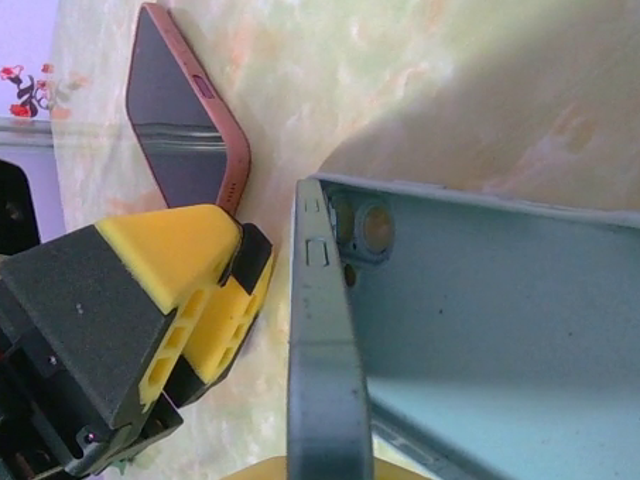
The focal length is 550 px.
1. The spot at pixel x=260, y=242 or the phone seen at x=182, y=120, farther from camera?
the phone seen at x=182, y=120
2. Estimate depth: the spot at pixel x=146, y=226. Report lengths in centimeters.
about 16.4 centimeters
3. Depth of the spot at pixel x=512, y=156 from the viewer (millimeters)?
about 130 millimeters
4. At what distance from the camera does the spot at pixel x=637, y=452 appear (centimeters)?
about 10.7 centimeters
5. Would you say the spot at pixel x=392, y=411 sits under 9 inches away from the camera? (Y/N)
Y
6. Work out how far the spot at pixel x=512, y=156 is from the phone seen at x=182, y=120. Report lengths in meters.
about 0.187 meters
